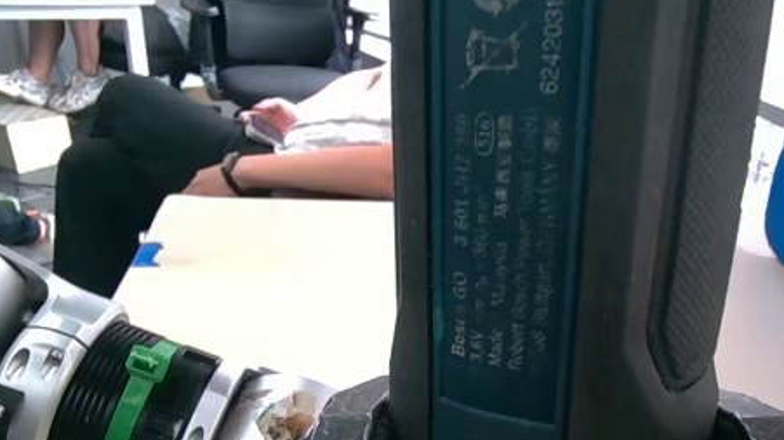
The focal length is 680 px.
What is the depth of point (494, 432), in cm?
6.7
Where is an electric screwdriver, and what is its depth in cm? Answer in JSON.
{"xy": [574, 110], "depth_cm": 5.7}
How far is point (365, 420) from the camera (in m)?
0.08
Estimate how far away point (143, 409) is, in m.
0.22
